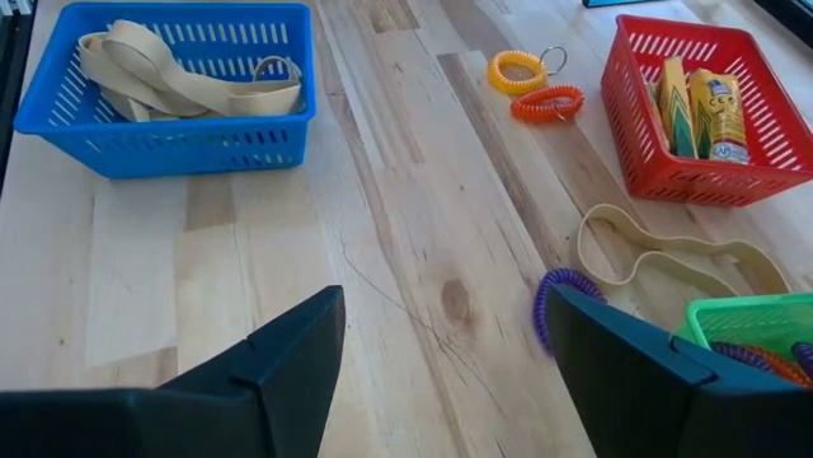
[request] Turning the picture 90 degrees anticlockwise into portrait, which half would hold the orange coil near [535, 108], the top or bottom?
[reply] top
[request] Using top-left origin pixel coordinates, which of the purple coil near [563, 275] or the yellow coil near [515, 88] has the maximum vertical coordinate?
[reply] the purple coil
